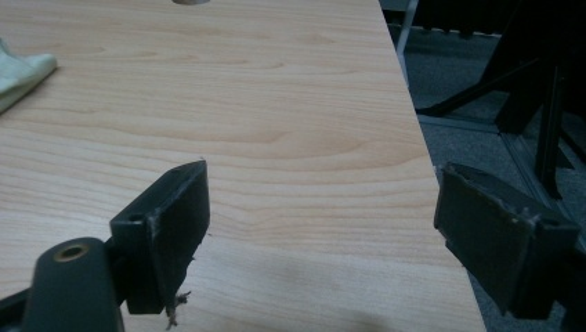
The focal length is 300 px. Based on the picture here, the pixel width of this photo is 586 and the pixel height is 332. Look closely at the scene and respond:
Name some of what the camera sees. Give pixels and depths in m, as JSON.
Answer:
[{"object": "sock", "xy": [21, 76], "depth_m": 0.215}]

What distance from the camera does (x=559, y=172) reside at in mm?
1230

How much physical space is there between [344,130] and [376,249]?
0.09 metres

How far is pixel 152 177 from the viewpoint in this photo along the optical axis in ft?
0.55

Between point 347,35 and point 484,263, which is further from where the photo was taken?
point 347,35

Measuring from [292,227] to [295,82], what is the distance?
142 mm

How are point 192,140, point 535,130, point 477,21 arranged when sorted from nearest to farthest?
point 192,140, point 535,130, point 477,21

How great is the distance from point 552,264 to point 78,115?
25.2 cm

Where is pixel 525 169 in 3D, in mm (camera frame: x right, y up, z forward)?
(980, -16, 1251)

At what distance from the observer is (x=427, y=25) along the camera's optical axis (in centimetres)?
198.4

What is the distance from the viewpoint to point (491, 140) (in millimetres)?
1381

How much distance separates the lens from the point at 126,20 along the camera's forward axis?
332mm

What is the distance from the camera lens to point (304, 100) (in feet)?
0.76

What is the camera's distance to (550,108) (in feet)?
3.79

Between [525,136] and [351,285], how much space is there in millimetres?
1699

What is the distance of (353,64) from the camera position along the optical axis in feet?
0.91

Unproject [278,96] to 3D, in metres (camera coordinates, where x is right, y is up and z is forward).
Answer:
(-0.011, 0.054, 0.232)

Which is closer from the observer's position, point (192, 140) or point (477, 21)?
point (192, 140)
